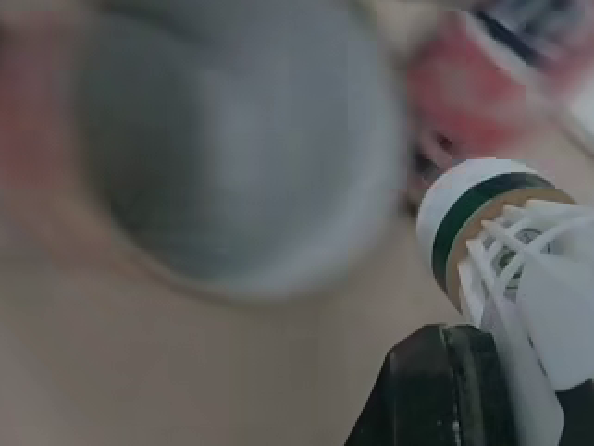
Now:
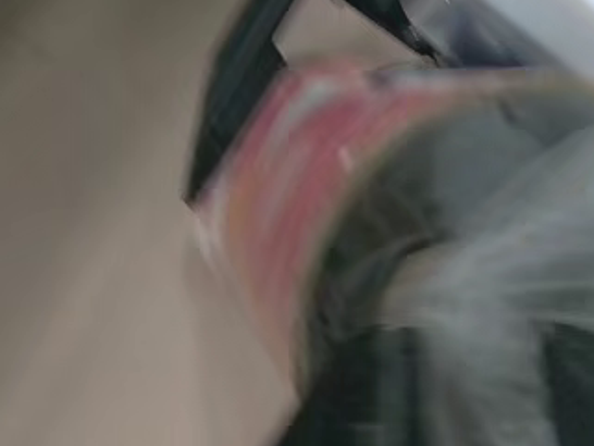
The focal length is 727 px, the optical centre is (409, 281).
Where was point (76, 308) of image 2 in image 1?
out of view
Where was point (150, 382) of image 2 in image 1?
out of view
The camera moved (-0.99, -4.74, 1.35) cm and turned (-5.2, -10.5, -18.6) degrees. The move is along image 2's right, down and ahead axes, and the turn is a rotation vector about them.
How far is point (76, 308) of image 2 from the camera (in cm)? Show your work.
Match in image 1: out of view, so can't triangulate
Depth by eye: about 20.5 cm
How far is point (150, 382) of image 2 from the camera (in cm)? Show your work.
Match in image 1: out of view, so can't triangulate
Depth by eye: about 21.3 cm
